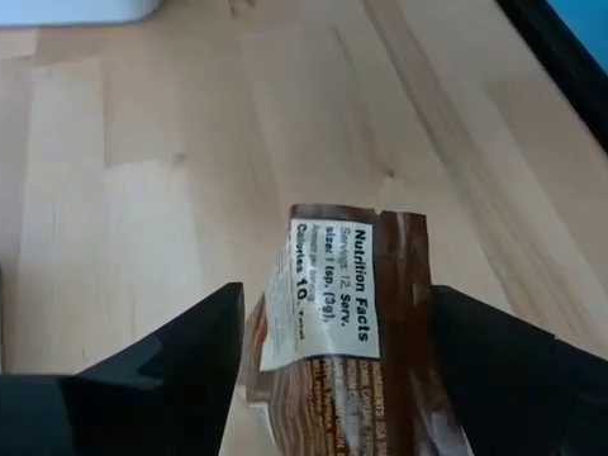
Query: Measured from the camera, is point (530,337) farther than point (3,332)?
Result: No.
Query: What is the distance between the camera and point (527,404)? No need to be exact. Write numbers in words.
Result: Seven centimetres.
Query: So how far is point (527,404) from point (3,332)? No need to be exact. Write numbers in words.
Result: Twenty-two centimetres.
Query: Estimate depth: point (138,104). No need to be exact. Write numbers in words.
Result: Twenty-six centimetres.
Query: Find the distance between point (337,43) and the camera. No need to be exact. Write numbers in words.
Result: Twenty-eight centimetres.
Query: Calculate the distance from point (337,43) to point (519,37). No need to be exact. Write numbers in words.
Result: Twelve centimetres.
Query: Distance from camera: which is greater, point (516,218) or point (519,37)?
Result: Point (519,37).
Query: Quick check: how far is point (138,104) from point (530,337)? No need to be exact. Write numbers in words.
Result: Twenty-five centimetres.
